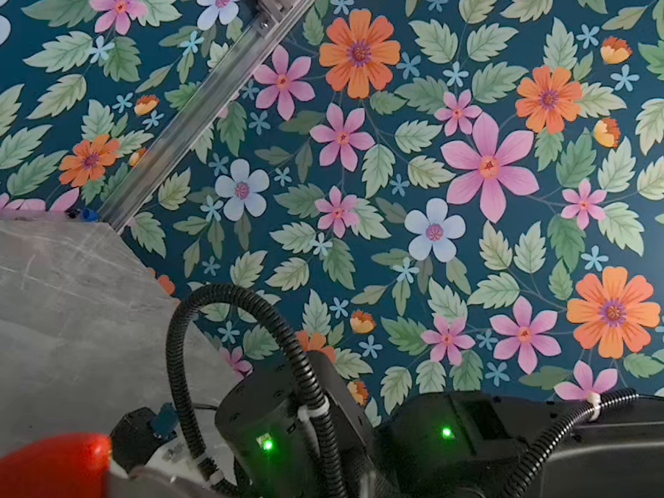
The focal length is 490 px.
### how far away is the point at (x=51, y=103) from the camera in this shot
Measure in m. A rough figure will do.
0.57 m

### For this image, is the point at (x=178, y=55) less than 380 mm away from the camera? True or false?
false

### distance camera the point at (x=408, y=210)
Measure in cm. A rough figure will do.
72 cm

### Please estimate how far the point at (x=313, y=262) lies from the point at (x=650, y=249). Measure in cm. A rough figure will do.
48 cm

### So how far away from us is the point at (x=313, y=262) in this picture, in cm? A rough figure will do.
76 cm

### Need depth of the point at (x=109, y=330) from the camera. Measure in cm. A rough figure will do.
58 cm

